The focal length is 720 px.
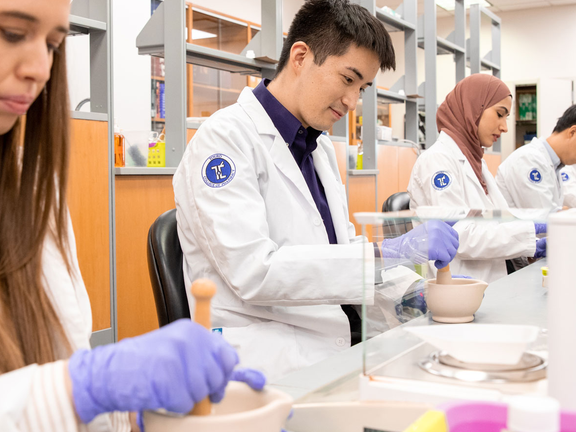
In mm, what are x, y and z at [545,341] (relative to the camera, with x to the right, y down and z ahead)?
(266, 130, 759)

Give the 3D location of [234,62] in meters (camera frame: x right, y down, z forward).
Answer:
(-0.23, -0.67, 3.12)

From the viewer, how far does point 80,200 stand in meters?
2.45

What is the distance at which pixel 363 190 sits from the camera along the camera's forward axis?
432 cm

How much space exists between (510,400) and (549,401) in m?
0.03

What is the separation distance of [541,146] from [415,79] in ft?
3.98

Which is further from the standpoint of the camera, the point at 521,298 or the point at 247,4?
the point at 247,4

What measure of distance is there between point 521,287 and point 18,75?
1366mm

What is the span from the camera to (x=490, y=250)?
1685 millimetres

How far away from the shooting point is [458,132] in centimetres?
316

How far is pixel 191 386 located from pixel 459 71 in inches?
230

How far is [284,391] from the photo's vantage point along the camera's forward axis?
952 mm

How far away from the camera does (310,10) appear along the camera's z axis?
183cm

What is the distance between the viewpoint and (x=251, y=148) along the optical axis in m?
1.75

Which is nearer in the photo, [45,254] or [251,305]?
[45,254]

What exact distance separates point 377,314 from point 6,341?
19.6 inches

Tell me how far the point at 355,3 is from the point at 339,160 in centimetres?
199

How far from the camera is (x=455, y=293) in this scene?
51.7 inches

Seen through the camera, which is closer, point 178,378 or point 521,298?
point 178,378

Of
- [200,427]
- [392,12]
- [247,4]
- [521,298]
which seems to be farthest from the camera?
[247,4]

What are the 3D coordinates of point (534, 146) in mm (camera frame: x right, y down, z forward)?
(1376, -390, 4068)

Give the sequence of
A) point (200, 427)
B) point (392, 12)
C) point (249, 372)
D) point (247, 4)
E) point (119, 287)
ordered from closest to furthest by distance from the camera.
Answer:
1. point (200, 427)
2. point (249, 372)
3. point (119, 287)
4. point (392, 12)
5. point (247, 4)

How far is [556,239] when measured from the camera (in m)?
0.70
